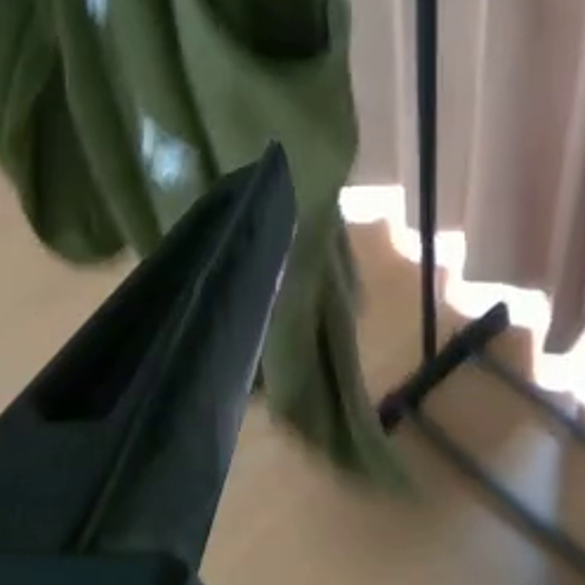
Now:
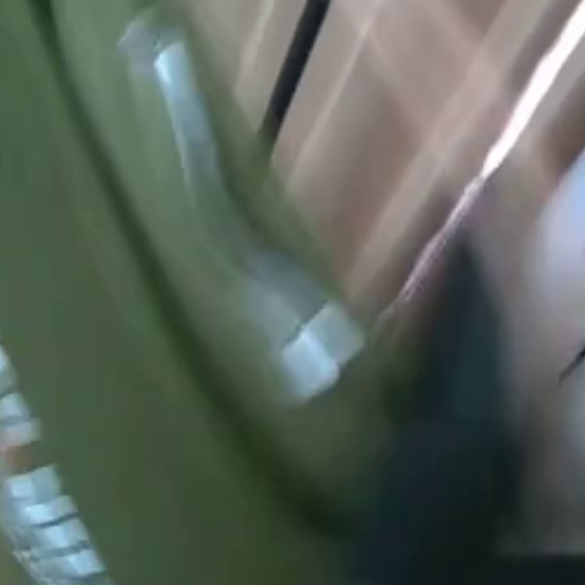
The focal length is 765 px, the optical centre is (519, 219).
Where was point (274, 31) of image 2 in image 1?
[408, 55]
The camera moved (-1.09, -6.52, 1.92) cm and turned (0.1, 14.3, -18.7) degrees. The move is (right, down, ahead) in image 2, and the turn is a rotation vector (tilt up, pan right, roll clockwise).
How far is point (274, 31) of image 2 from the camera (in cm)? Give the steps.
Match in image 1: (408, 55)
Lens distortion: small
Without the rotation = (408, 55) rotated by (-0.1, -14.3, 18.7) degrees = (269, -14)
Shift in y = -14 - 31 = -45 px
Pixels from centre = -14 - 219 = -233 px
Depth = (focal length × move down - pixels from centre × move ahead) / shift = (765 × (-6.52) - (-233) × 1.92) / (-45) = (-4987.8 - (-447.36)) / (-45) = -4540.44 / (-45) = 100.9 cm
